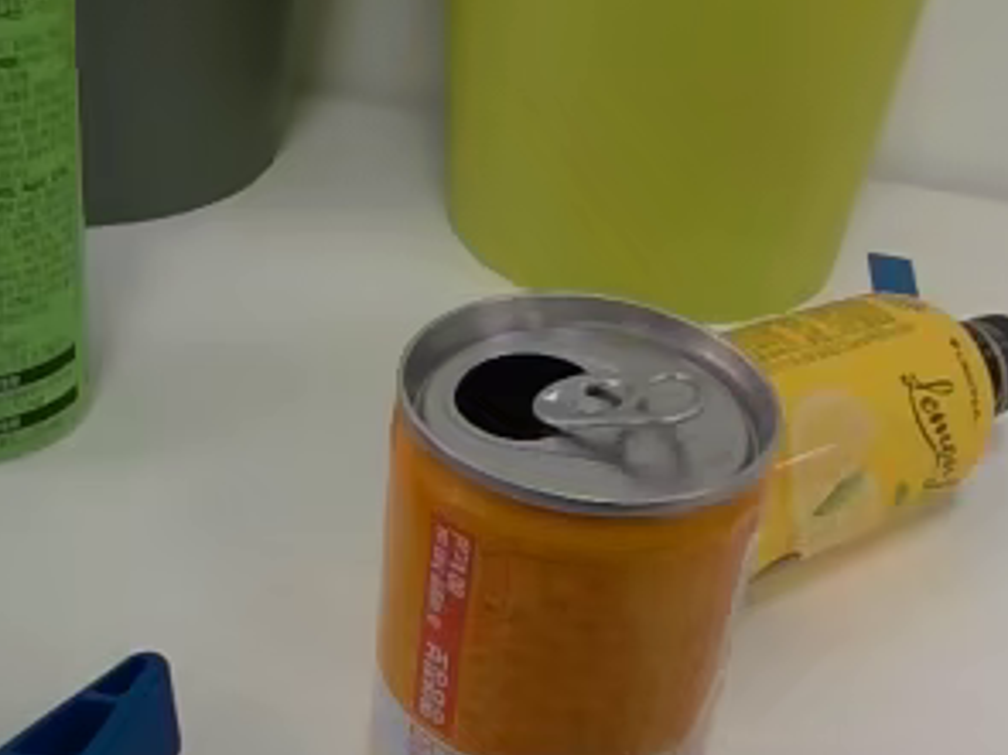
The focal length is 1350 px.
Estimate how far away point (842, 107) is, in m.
0.461
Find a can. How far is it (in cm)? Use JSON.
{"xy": [572, 541], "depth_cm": 16.2}
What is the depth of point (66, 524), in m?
0.338
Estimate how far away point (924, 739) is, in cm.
31.9
